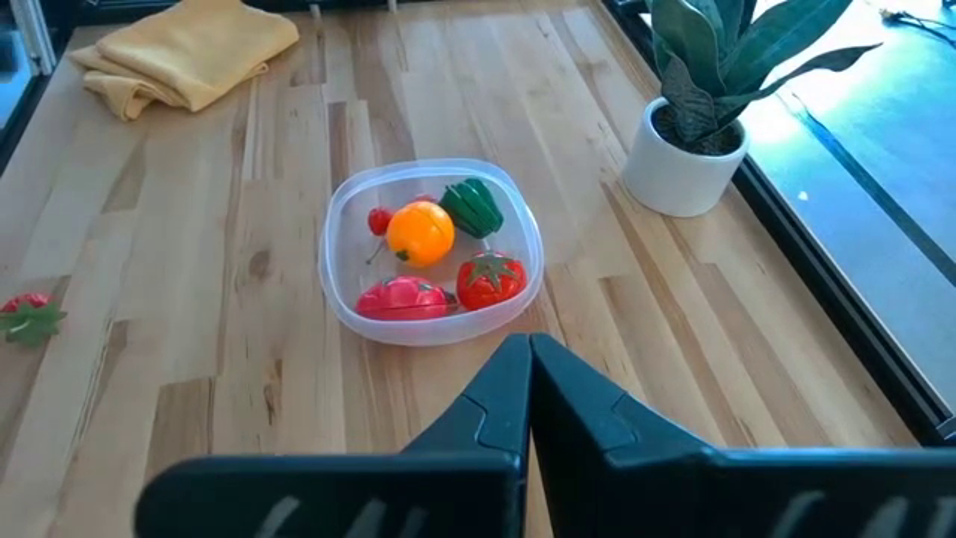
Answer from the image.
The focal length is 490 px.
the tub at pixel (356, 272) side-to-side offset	Left by 12.3 cm
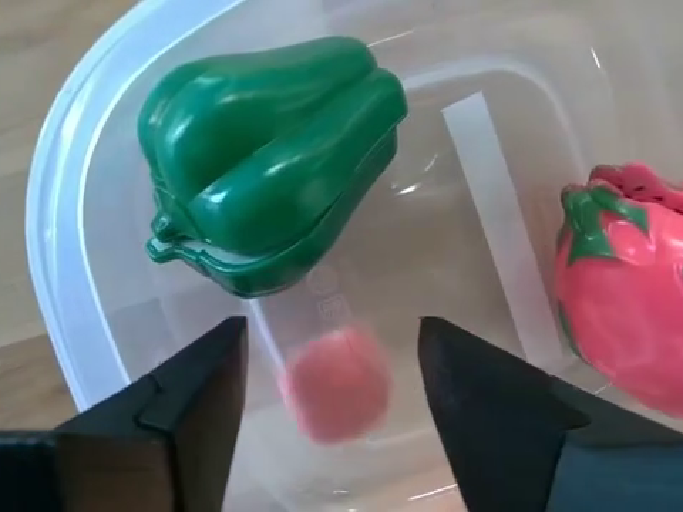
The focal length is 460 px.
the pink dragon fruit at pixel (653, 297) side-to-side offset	Right by 6.2 cm
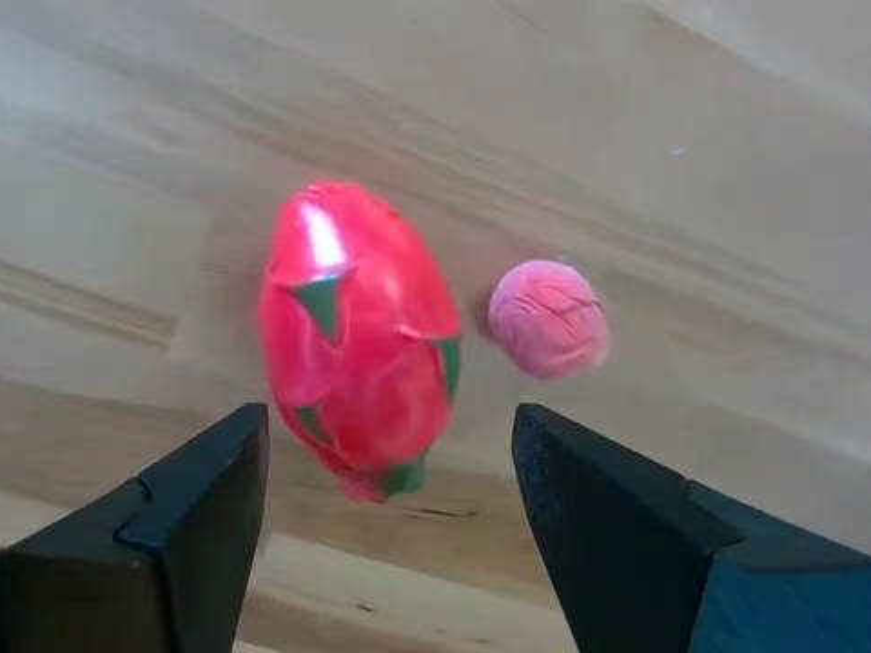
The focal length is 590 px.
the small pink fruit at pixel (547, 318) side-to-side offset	Right by 3.9 cm
